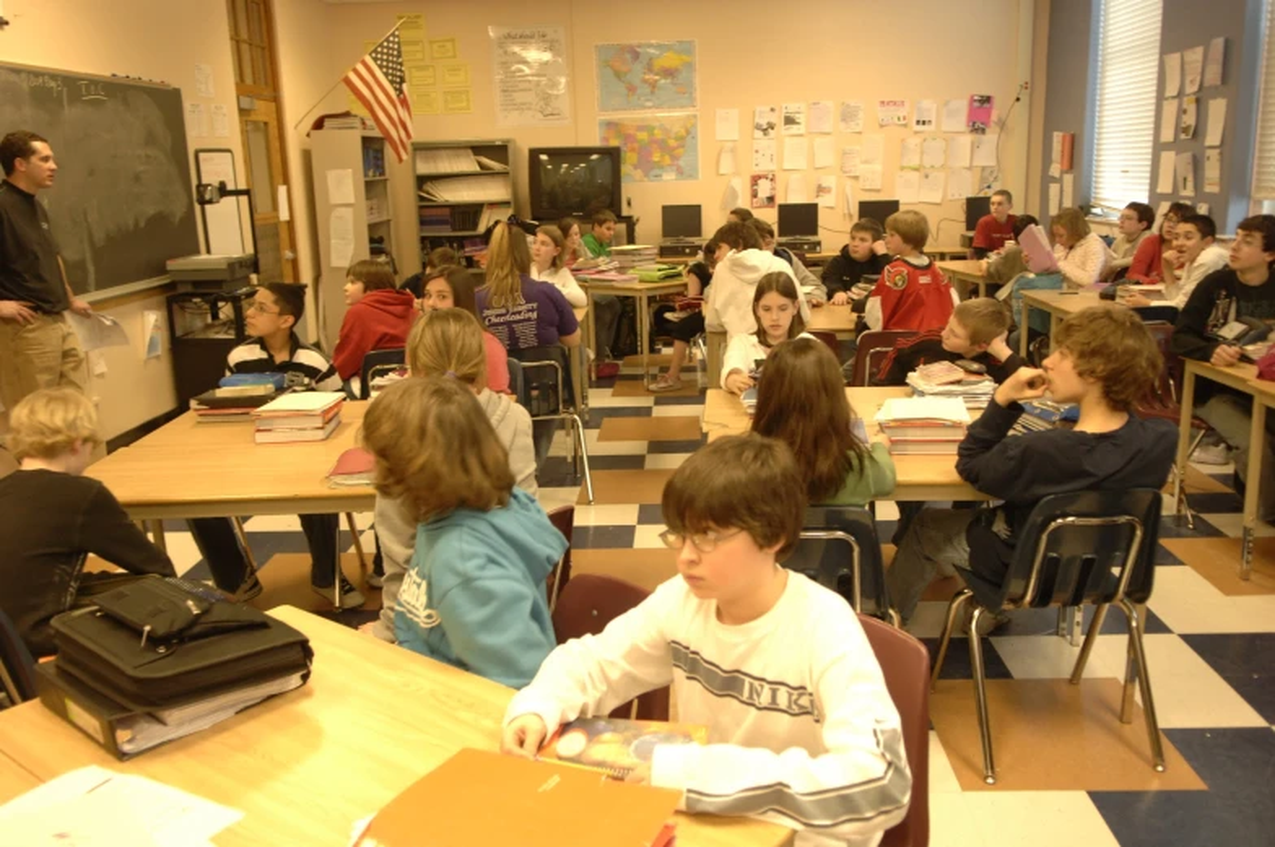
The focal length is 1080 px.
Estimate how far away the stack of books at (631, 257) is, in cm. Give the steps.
Edge pixels: (610, 257), (657, 254)
True size: about 34.4 cm
Size in the image = sqrt((657 - 610)^2 + (257 - 254)^2) = 47 px
Depth = focal length * true size / size in the image = 1080 * 34.4 / 47 = 790.5 cm
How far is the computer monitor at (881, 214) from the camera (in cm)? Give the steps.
Edge pixels: (857, 208), (899, 208)
True size: about 36.8 cm
Size in the image = 899 - 857 = 42 px
Depth = focal length * true size / size in the image = 1080 * 36.8 / 42 = 946.3 cm
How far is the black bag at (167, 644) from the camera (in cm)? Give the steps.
Edge pixels: (64, 672), (282, 621)
True size: about 32.0 cm
Size in the image = sqrt((282 - 64)^2 + (672 - 621)^2) = 224 px
Depth = focal length * true size / size in the image = 1080 * 32.0 / 224 = 154.3 cm
